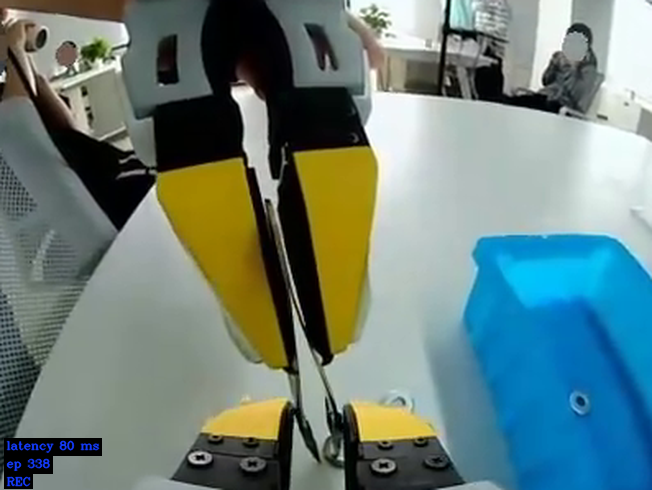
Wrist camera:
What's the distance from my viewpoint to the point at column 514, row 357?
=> 13.2 cm
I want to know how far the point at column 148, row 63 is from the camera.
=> 8.3 cm
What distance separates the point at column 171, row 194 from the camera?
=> 7.8 cm
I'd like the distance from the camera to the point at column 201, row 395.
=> 15.2 cm
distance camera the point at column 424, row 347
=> 17.8 cm
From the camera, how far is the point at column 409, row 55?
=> 187.1 cm
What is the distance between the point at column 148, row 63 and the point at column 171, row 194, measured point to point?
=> 4.5 cm
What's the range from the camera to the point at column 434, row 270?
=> 22.9 cm
